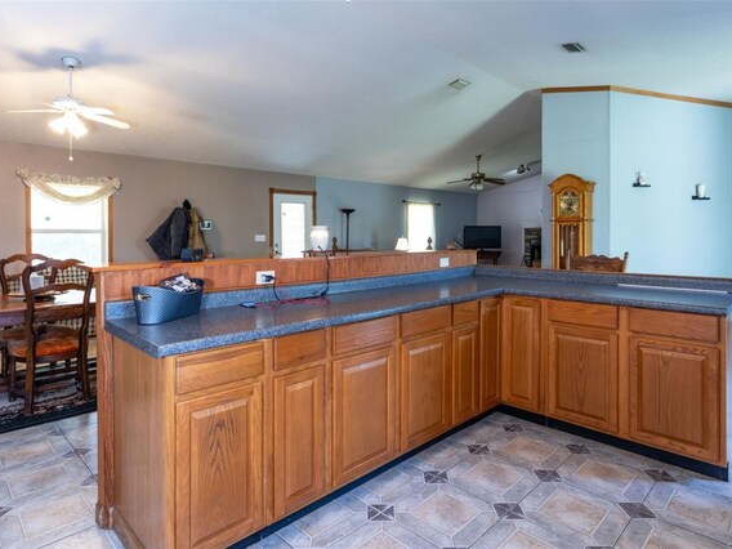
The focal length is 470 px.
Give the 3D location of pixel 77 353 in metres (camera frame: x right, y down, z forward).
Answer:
(-2.07, 0.57, 3.37)

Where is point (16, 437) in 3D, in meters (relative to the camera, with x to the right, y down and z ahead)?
(-2.12, 0.99, 2.85)

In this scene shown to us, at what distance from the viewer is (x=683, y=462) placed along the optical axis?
92.7 inches

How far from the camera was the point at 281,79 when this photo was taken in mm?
4387

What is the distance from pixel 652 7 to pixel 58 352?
183 inches

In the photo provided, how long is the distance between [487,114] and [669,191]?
91.5 inches

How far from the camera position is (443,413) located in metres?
2.59

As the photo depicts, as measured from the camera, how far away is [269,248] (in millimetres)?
7613

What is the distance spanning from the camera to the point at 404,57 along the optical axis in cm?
412

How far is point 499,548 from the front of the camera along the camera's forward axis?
1.77 meters

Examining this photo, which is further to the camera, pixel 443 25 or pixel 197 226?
pixel 197 226

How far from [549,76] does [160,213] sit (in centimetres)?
515

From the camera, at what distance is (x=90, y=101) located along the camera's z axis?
14.7ft

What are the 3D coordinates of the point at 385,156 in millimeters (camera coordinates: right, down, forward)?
(321, -1877, 7398)

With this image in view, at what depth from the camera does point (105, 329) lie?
1.85 metres

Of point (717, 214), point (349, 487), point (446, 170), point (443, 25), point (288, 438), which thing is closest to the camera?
point (288, 438)

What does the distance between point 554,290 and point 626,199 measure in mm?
2943

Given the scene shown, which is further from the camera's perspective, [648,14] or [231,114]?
[231,114]

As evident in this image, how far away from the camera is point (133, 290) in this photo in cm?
180

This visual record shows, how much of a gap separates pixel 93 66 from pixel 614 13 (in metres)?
3.96

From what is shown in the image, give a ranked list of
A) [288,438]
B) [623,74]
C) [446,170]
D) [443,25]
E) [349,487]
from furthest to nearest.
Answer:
[446,170] → [623,74] → [443,25] → [349,487] → [288,438]

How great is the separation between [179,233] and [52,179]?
1.54 m

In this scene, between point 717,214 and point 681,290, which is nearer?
point 681,290
